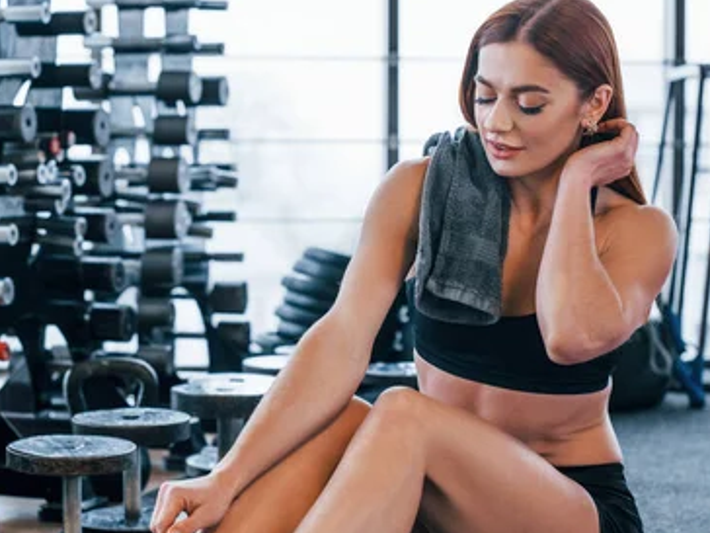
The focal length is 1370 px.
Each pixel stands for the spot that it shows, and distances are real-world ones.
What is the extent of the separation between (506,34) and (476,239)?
0.28 m

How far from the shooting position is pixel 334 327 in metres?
1.86

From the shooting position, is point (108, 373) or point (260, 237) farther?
point (260, 237)

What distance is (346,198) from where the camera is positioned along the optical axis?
541 centimetres

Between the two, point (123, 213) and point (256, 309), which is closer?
point (123, 213)

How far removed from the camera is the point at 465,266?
191 cm

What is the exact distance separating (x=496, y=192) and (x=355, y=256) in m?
0.22

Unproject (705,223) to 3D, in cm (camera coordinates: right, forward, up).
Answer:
(144, 575, 18)

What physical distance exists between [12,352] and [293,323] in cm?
92

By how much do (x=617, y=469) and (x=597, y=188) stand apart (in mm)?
413

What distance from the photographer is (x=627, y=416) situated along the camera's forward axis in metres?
4.64

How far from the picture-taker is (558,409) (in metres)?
1.96

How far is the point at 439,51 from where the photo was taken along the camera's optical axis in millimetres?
5384

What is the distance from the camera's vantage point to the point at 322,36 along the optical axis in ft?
17.5

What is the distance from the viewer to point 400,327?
459 cm

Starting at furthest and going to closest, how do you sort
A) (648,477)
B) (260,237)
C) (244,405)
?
(260,237), (648,477), (244,405)

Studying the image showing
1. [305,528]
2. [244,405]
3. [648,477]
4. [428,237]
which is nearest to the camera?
[305,528]

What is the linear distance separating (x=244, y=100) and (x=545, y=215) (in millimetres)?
3438

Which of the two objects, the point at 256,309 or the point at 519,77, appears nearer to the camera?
the point at 519,77

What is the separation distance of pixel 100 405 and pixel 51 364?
0.32 meters

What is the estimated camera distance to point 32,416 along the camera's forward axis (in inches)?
130

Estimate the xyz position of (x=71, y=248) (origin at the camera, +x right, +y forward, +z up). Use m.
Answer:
(-0.70, 3.35, 0.04)

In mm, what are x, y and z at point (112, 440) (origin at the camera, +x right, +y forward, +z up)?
(-459, 2575, -328)
